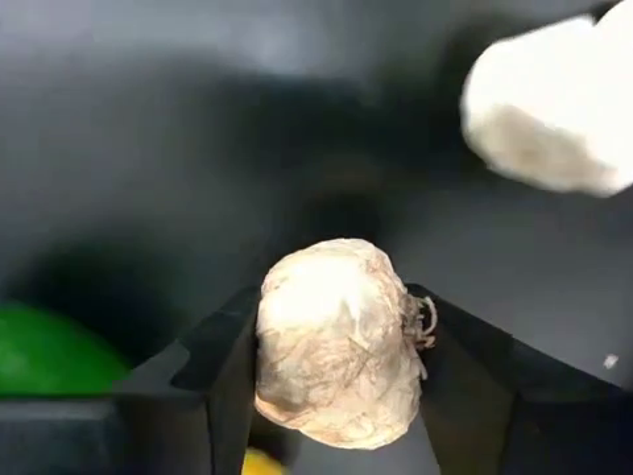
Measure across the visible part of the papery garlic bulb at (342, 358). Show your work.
Physical size ≈ 4.3 cm
Edges: (333, 446), (356, 239)
Size in pixels = √((356 − 333)² + (446 − 239)²) = 208 px
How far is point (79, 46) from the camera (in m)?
0.111
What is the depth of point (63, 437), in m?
0.034
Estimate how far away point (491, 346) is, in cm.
7.2
